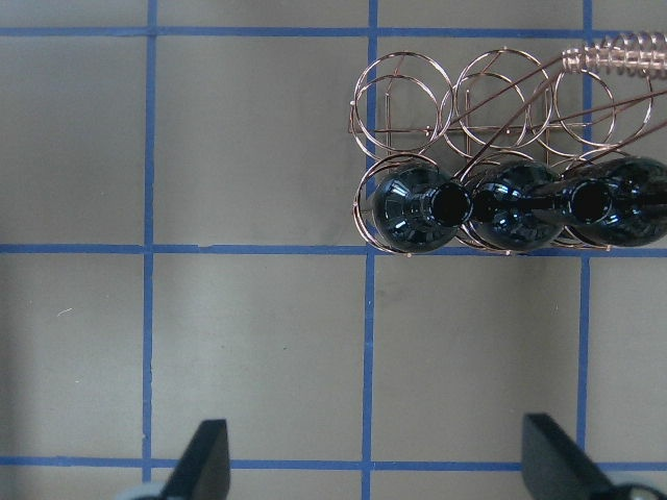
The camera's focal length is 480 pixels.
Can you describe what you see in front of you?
I'm looking at a surface of pale grey square tiles with blue lines between them. Near the upper right is a coppery wire rack made of rings, with a coiled wire handle, holding dark glass bottles. Two blurry dark gripper fingers show at the bottom edge of the view.
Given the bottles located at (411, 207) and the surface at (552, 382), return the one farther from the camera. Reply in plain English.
Of the bottles located at (411, 207) and the surface at (552, 382), the camera is farther from the surface at (552, 382).
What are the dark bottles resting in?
A copper-coloured wire rack
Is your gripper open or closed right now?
My gripper is open, with its two fingers spread wide apart.
